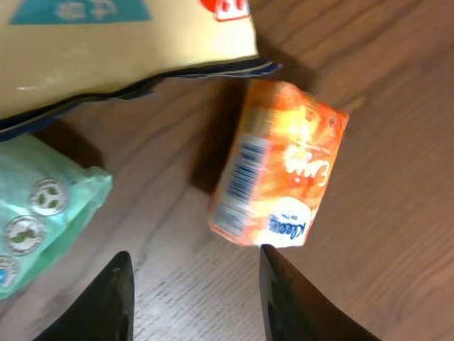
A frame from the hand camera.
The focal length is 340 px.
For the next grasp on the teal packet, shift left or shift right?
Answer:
Left.
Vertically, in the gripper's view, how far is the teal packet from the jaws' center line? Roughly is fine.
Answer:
Up: 9 mm.
